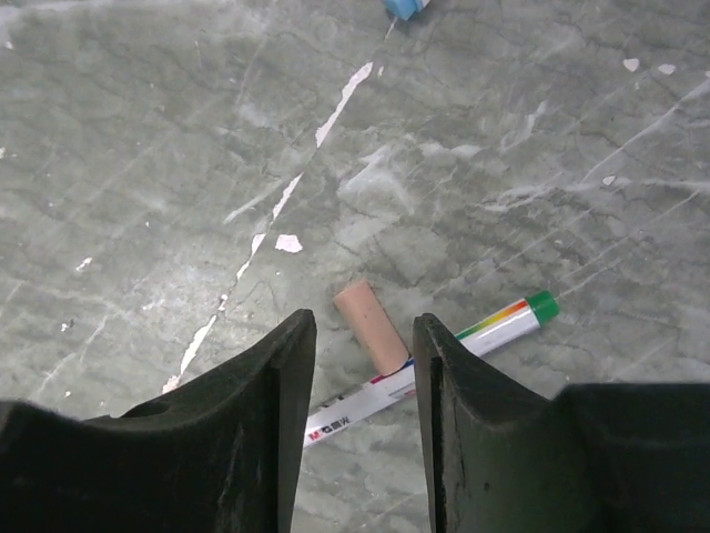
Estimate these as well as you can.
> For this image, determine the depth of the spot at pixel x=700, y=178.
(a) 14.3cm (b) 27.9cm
(a)
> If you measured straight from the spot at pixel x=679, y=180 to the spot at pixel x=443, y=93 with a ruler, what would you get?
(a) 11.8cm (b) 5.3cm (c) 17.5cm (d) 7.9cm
(d)
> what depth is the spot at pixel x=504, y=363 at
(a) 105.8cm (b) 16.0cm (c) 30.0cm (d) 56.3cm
(b)
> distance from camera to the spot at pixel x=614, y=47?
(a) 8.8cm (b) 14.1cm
(b)
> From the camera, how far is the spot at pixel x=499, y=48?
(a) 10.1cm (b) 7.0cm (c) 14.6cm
(c)
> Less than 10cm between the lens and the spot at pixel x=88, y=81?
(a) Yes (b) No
(b)
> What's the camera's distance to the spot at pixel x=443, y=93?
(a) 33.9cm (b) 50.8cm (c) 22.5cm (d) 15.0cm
(d)
